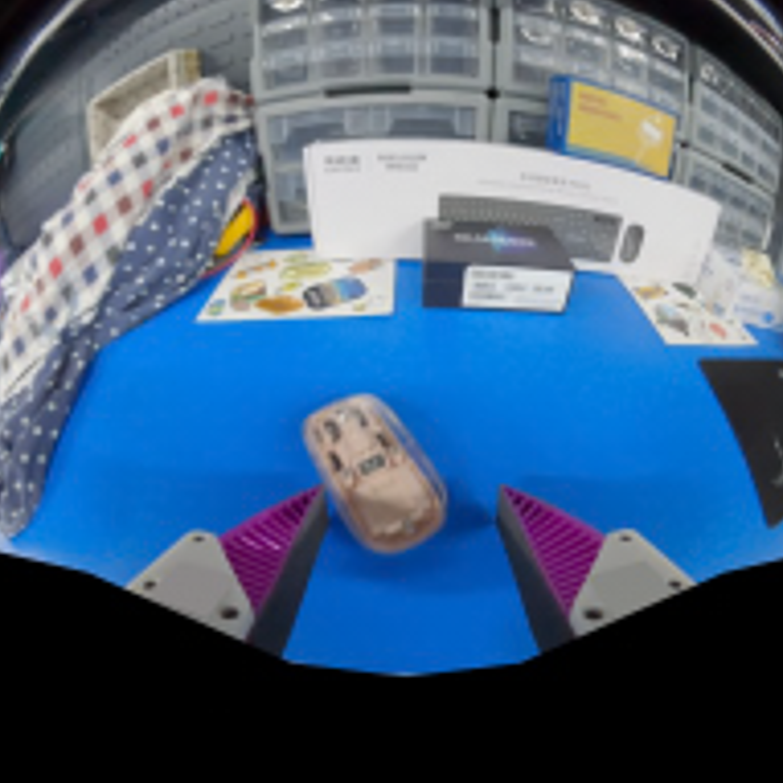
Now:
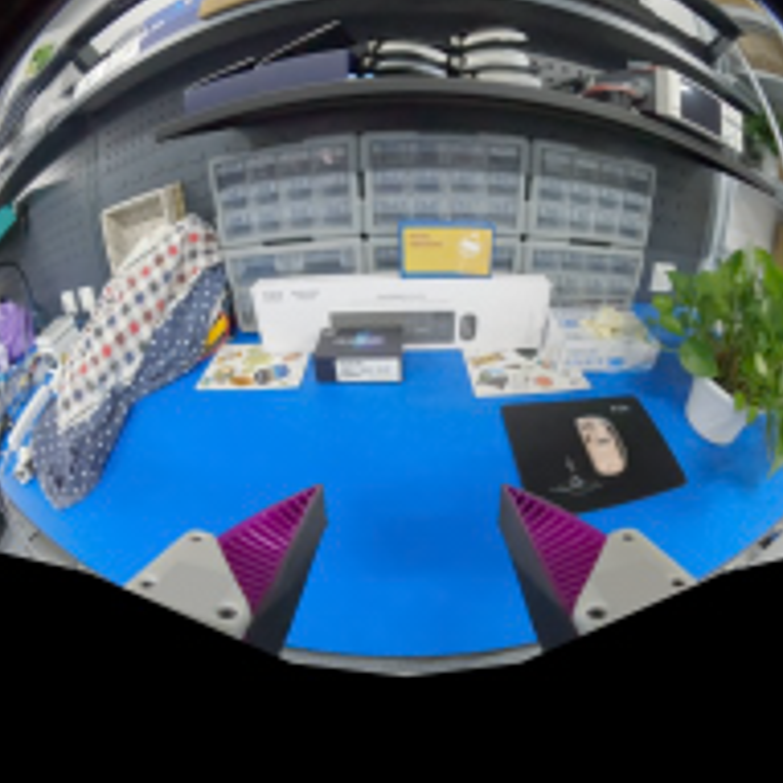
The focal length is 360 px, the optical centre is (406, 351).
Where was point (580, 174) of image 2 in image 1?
[731, 95]
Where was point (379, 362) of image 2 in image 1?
[539, 277]
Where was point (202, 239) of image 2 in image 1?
[225, 101]
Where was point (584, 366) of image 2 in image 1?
[744, 317]
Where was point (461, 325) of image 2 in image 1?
[624, 240]
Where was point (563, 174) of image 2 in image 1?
[719, 89]
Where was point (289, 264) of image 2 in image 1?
[366, 124]
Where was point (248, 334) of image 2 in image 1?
[287, 237]
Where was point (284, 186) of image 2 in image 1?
[374, 13]
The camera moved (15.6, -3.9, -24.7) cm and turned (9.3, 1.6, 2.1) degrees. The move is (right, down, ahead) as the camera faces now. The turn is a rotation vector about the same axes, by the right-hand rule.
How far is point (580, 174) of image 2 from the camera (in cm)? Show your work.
Same point in image 1: (731, 95)
Lens distortion: too large to triangulate
Estimated depth ≈ 53.6 cm
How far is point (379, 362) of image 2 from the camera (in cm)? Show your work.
Same point in image 1: (539, 277)
Lens distortion: too large to triangulate
Estimated depth ≈ 56.9 cm
